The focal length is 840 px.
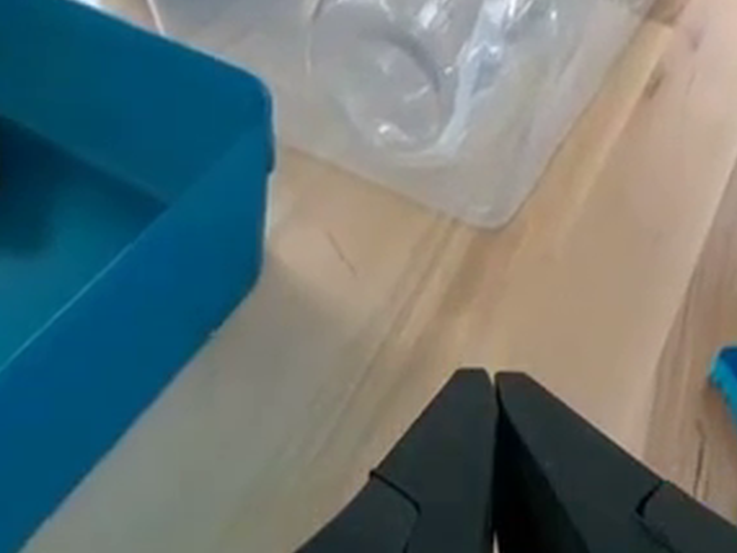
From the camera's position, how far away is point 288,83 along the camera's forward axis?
29.6cm

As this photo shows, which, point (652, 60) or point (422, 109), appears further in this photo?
point (652, 60)

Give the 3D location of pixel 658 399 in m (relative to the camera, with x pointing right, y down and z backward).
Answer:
(0.089, 0.038, -0.253)

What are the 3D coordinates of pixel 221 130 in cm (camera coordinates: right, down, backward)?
(-4.6, -4.6, -26.9)

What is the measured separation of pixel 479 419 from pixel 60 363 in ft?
0.475

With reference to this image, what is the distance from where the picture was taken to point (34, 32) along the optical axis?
292mm

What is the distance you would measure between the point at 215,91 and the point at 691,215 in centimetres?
17.3

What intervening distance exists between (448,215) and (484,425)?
0.219 meters

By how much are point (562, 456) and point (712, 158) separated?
27.1cm

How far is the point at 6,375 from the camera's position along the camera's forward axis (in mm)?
190

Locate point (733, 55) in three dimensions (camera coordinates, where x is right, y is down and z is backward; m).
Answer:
(0.160, -0.097, -0.356)

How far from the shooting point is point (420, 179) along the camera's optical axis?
296 mm

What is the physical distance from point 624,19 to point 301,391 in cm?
21.4

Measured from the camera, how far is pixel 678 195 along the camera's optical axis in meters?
0.305

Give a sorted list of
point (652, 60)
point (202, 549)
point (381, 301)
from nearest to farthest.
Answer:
point (202, 549), point (381, 301), point (652, 60)

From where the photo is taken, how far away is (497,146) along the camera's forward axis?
267mm

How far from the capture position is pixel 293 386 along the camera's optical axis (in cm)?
26.1

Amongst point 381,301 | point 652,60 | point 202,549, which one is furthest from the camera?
point 652,60

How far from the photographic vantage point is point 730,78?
346 millimetres

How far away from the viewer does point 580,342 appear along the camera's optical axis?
0.876ft
